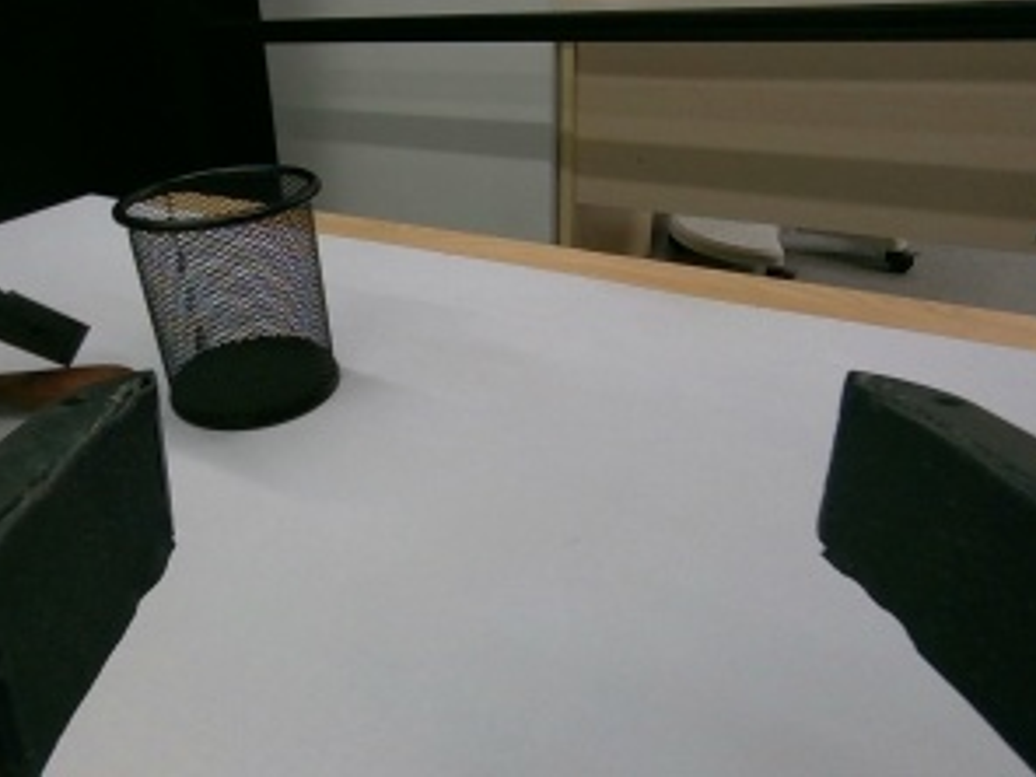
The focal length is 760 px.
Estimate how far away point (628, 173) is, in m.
1.49
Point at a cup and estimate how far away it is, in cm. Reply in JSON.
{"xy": [222, 236], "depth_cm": 30.0}
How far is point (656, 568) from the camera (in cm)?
24.9
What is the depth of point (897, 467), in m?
0.08
